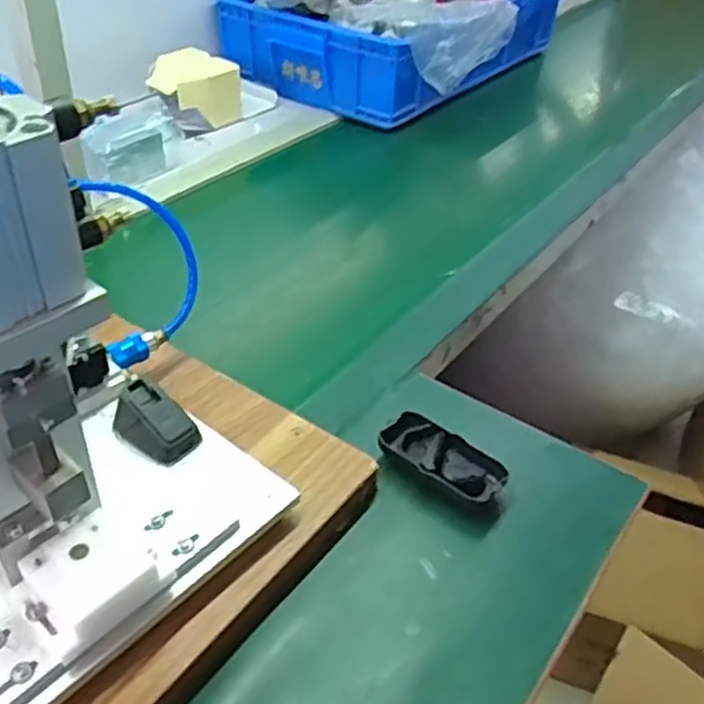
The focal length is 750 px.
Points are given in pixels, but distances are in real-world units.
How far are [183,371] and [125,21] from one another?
2.500 feet

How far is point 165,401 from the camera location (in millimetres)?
580

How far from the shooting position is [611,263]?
4.284 feet

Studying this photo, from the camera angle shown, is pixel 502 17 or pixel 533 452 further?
pixel 502 17

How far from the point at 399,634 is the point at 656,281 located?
0.96 meters

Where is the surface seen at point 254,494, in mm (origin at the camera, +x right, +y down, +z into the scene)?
(-72, 105, 551)

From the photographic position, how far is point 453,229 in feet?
3.93

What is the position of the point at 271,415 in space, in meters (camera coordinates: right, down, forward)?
(-0.070, 0.055, 0.649)

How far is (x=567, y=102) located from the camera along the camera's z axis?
2.49 meters

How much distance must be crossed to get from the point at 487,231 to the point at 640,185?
31.9cm

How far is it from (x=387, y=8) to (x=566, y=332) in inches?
25.54

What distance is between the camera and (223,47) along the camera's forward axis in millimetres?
1282

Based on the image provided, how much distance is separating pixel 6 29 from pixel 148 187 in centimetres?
27.5

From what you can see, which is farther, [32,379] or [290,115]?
[290,115]

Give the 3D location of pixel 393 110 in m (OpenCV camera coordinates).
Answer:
(0.064, -0.372, 1.154)

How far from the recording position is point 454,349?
0.86 m

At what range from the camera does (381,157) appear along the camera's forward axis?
1.23 metres

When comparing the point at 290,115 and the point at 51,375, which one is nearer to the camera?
the point at 51,375

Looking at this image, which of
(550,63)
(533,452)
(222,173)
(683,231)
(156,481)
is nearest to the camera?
(156,481)

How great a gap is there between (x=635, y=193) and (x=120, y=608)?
1114mm

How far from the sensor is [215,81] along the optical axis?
3.649 ft

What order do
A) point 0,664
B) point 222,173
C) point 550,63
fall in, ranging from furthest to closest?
point 550,63
point 222,173
point 0,664

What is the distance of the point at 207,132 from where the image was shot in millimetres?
1156
